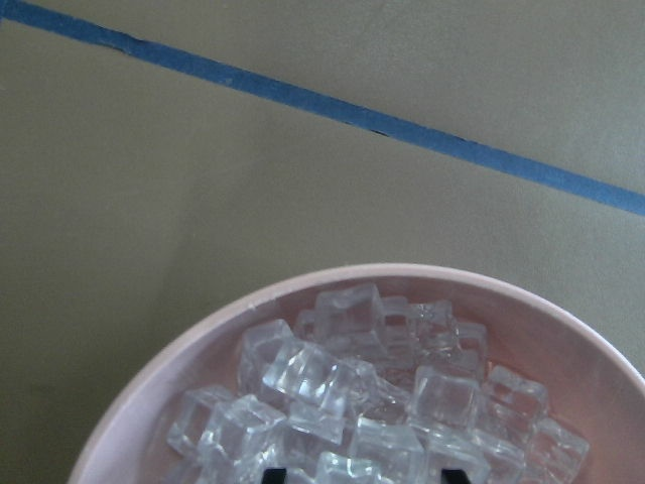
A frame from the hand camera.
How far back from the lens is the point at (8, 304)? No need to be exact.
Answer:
approx. 22 cm
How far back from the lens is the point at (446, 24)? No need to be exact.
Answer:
approx. 23 cm
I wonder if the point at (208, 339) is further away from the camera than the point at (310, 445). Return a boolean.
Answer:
false
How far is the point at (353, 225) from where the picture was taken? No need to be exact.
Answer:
approx. 23 cm
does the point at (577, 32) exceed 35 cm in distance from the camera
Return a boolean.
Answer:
false
